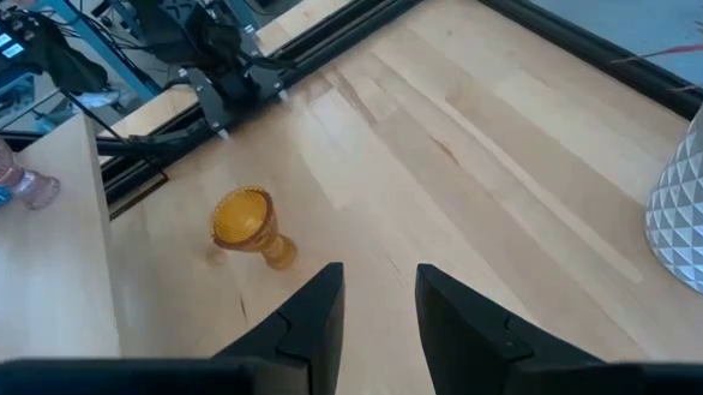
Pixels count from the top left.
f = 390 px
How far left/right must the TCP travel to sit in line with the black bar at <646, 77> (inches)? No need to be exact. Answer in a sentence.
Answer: I need to move sideways to line up with the black bar at <646, 77>, and the move is 12 inches right.
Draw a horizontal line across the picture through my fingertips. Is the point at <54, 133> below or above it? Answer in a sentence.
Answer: In the picture, the point at <54, 133> is above the fingertips.
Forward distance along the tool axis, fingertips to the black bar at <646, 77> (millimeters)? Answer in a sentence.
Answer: The forward offset of the black bar at <646, 77> from the gripper's fingertips along the approach axis is 326 millimeters.
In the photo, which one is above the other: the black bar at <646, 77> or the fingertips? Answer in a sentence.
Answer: In the photo, the black bar at <646, 77> is above the fingertips.
